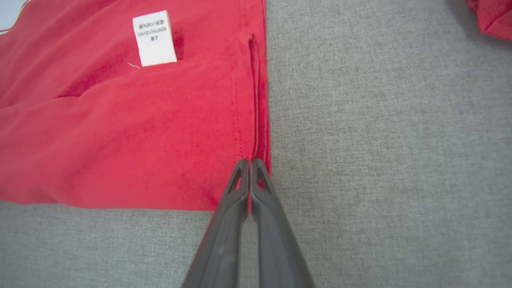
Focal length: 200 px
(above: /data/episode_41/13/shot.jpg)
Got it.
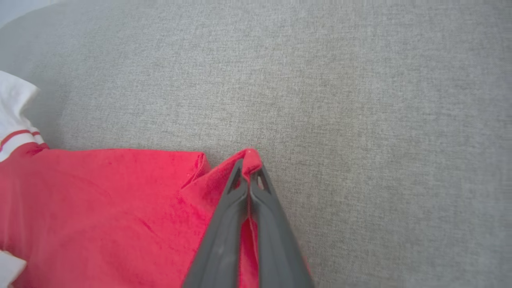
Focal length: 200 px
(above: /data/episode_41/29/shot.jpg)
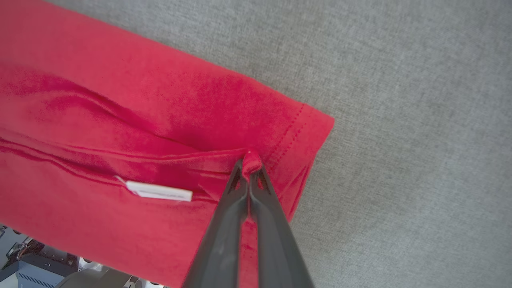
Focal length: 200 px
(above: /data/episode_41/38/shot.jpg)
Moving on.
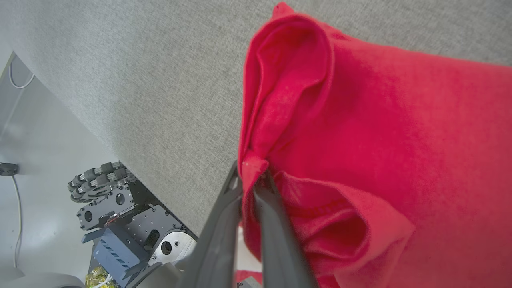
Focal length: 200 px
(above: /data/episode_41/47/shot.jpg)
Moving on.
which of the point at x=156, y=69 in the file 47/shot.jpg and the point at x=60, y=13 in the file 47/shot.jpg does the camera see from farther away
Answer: point at x=60, y=13 in the file 47/shot.jpg
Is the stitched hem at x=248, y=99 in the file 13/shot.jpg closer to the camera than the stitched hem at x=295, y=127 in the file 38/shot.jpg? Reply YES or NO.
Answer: NO
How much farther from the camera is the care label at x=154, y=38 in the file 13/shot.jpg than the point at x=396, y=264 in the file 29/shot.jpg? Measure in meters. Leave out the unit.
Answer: 0.029
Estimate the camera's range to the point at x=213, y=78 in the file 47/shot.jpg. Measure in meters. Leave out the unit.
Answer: 0.134
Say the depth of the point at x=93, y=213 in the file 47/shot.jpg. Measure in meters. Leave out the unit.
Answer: 0.413
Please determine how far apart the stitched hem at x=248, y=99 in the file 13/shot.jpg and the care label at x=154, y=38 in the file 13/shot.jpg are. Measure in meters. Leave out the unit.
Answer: 0.080
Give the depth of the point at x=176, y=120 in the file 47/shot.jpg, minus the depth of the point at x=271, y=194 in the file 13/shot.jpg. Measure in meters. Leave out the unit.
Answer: 0.070
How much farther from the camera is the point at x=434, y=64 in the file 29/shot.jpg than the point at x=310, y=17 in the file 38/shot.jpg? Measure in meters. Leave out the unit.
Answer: 0.026
